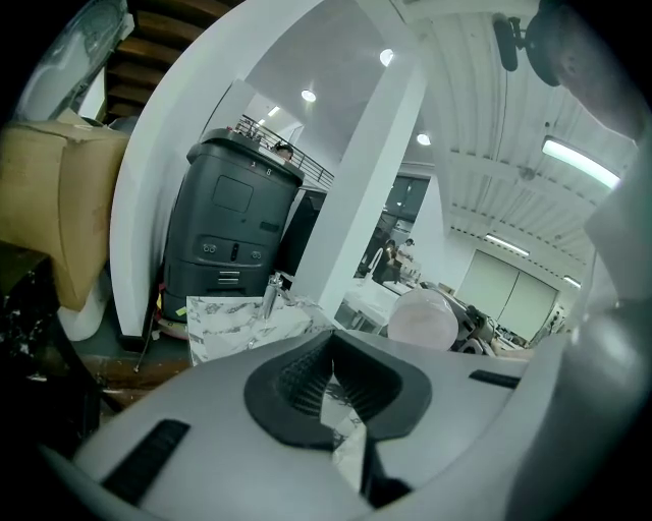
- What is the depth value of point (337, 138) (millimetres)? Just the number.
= 5066
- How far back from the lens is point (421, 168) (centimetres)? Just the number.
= 475.3
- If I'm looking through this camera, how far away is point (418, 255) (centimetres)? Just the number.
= 494.9
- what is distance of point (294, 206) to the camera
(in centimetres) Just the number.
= 115.6
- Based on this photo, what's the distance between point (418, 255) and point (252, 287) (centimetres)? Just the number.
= 548.0
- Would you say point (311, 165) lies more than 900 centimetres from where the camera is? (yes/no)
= No.
